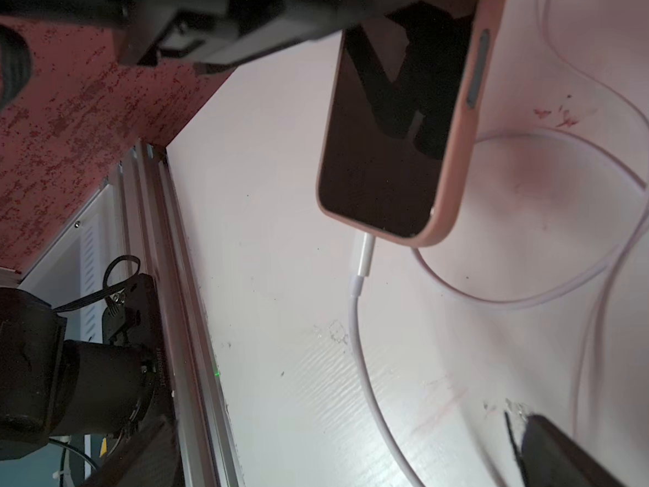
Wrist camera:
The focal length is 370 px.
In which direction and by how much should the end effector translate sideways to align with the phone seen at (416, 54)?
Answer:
For the phone seen at (416, 54): 2.4cm right.
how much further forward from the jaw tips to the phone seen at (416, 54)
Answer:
Close to 7.2cm.
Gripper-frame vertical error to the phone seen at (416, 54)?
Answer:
Move 8.1cm up.
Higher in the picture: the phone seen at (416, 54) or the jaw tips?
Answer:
In the picture, the phone seen at (416, 54) appears higher than the jaw tips.
